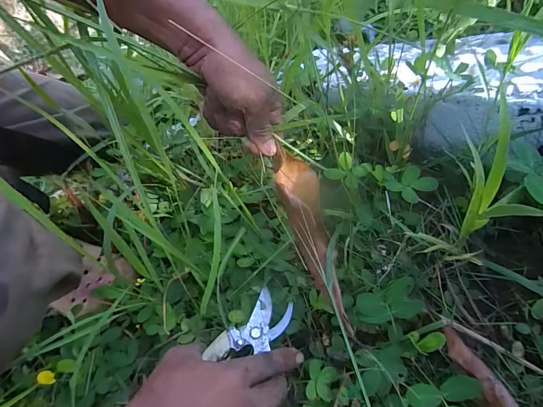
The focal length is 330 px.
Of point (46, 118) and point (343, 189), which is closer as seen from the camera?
point (343, 189)

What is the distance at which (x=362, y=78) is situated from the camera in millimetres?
408

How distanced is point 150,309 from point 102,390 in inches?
3.71

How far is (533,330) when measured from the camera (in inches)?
9.78

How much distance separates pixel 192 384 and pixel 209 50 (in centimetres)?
26.3

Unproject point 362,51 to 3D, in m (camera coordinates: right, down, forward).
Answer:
(0.107, -0.180, 0.393)

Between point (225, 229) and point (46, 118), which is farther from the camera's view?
point (46, 118)

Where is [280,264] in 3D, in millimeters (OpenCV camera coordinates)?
(10, 67, 366)

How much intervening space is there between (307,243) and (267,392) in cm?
12.2

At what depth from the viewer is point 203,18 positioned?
26.8 centimetres

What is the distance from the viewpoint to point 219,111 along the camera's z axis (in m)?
0.313

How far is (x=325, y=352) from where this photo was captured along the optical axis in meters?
0.316

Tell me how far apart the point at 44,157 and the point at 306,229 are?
0.407 meters

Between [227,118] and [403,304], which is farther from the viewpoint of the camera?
[227,118]

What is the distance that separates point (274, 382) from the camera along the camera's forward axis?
0.275 metres

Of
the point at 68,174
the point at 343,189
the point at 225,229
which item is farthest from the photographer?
the point at 68,174

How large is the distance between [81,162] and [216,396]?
420mm

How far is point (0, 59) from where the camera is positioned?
0.414 m

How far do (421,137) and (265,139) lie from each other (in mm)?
223

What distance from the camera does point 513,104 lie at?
293mm

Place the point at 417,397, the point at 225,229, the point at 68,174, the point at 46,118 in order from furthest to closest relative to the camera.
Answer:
the point at 68,174, the point at 46,118, the point at 225,229, the point at 417,397

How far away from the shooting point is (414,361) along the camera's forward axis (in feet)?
0.885

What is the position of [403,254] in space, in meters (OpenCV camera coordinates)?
(0.125, 0.048, 0.314)
